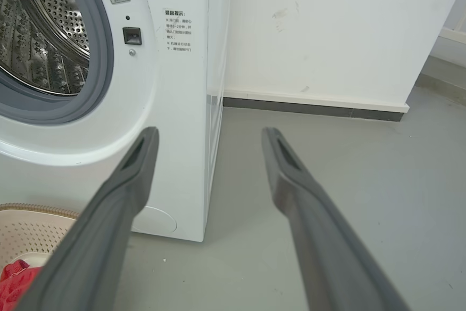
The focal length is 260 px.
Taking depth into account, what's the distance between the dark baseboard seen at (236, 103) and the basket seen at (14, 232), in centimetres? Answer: 80.1cm.
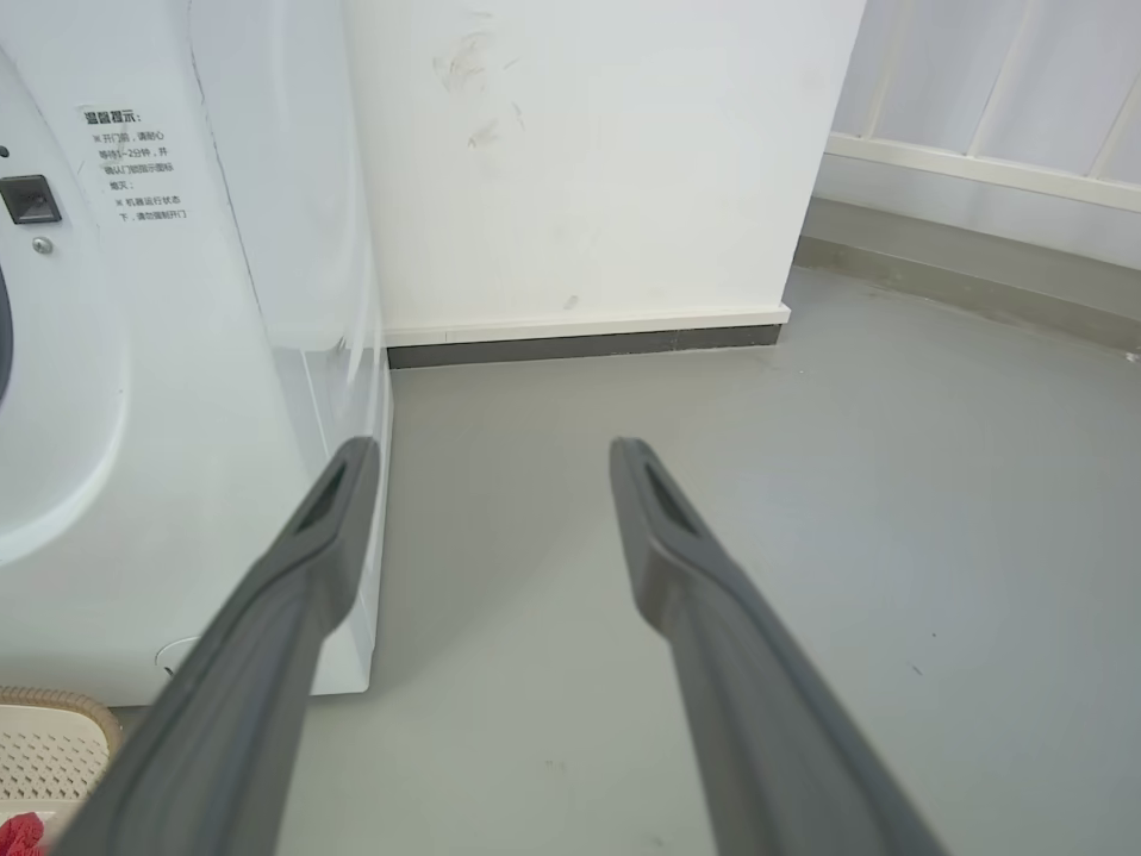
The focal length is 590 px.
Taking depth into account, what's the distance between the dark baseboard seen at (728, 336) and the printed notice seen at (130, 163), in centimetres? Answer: 95.8cm.
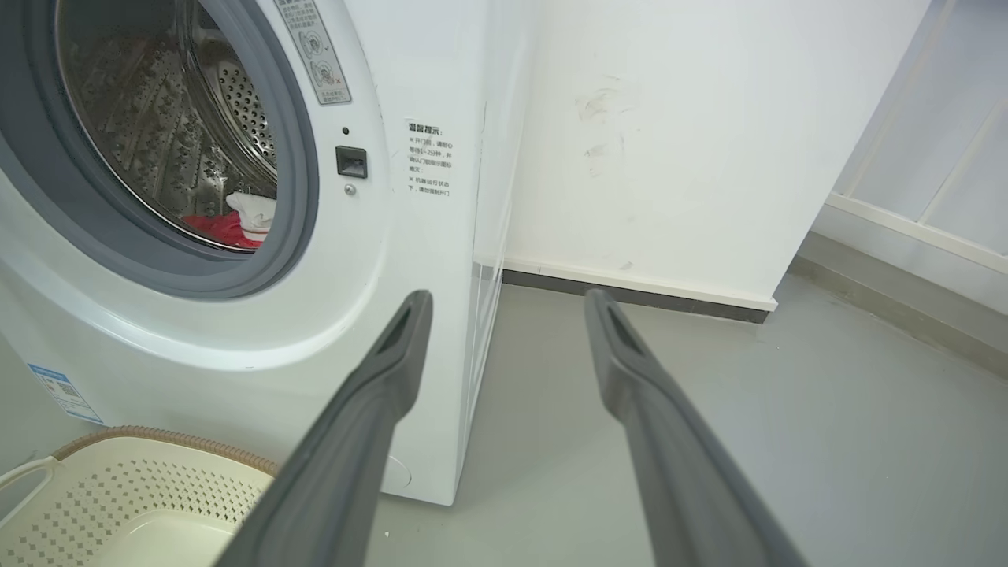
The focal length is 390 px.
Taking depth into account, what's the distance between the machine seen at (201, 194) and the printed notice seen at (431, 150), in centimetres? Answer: 57.8cm.
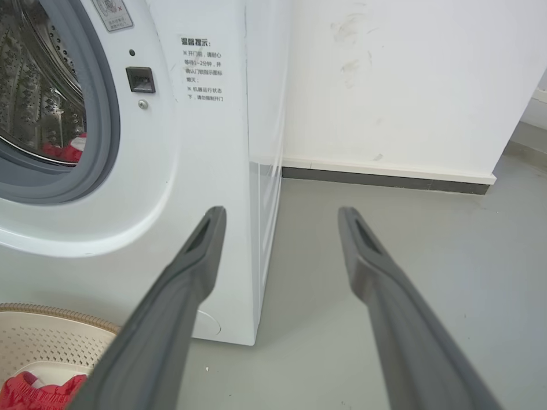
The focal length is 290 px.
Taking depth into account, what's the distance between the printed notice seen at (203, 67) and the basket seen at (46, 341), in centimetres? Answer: 53.4cm.
